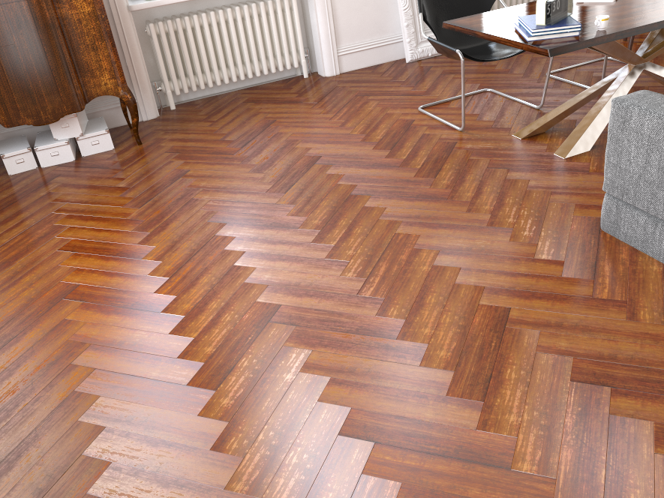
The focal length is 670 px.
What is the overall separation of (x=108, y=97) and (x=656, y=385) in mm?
4695

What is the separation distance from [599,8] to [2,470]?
12.4 ft

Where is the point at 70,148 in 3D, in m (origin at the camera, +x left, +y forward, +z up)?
(1.92, 4.95, 0.74)

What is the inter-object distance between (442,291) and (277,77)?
13.2ft

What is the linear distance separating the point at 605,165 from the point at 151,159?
10.3 ft

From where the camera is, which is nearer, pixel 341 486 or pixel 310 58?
pixel 341 486

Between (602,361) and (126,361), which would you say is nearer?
(602,361)

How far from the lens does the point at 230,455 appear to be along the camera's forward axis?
7.30 ft

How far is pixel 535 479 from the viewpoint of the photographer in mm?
1971

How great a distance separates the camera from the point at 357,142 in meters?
4.59

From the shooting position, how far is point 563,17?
3.50m

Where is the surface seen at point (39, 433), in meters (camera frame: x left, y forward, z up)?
(1.07, 2.45, -0.67)

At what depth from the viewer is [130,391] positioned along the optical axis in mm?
2590

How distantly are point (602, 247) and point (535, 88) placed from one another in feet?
7.99

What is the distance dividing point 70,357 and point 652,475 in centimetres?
225

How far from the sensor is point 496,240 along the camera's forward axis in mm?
3207

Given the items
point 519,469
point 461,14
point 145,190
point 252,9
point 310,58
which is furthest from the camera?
point 310,58

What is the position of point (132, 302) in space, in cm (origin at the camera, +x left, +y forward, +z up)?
(94, 315, -25)

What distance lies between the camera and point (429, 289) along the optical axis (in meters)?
2.92

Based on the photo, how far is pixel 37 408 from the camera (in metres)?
2.57

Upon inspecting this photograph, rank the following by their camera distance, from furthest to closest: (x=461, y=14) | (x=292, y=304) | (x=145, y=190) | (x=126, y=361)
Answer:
(x=461, y=14) > (x=145, y=190) > (x=292, y=304) > (x=126, y=361)

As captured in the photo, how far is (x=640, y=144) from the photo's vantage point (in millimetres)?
2777

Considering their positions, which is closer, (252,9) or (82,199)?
(82,199)
